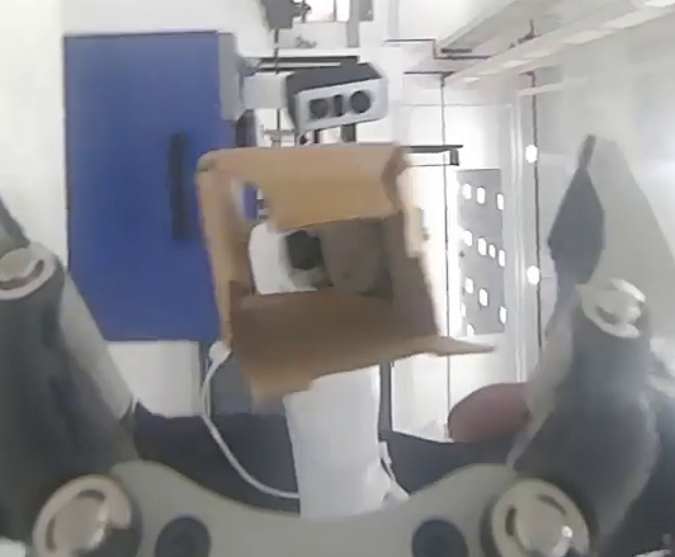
### Which has more distance from the camera: the point at (28,10) or the point at (212,43)?
The point at (212,43).

### Give me the range from the camera to the point at (635,278). (Unit: inches)
About 3.8 inches.

### What's the depth to the point at (131,111)? (Unit: inches)
About 28.9 inches.

### How do the point at (23,151) and the point at (138,314) compare, which is closer to the camera?
The point at (23,151).

### Looking at this photo, what's the depth of the point at (485,498)? (Unit: inches)
About 2.8 inches.

### How far would I have to move to get from the point at (212,43) to the point at (28,10) in a straight line? (Unit: inches)
About 10.3 inches.

### What is the Euclidean distance between the point at (485,498) and the point at (131,111)? (Unit: inches)
About 29.7 inches.

